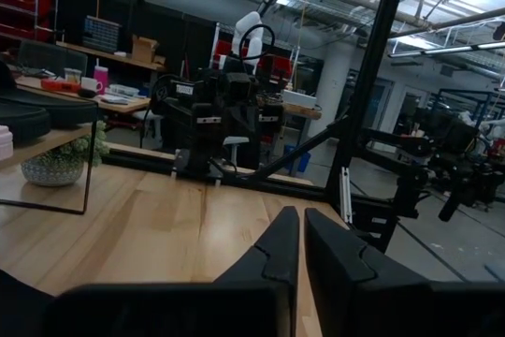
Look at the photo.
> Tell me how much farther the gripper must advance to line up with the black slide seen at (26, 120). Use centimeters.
~19.6 centimeters
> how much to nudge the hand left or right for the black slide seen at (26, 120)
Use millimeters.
253 millimeters to the left
